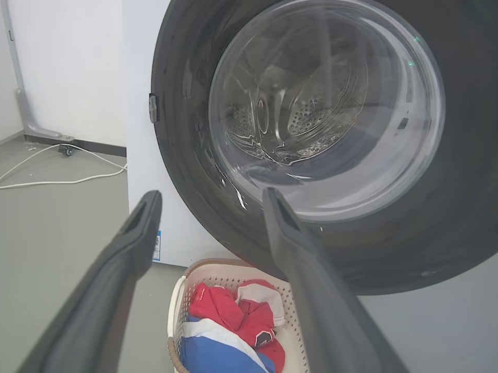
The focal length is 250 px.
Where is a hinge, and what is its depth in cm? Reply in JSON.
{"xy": [152, 108], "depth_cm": 42.0}
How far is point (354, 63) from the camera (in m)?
0.415
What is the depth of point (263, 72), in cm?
44.4
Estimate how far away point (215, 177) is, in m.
0.497
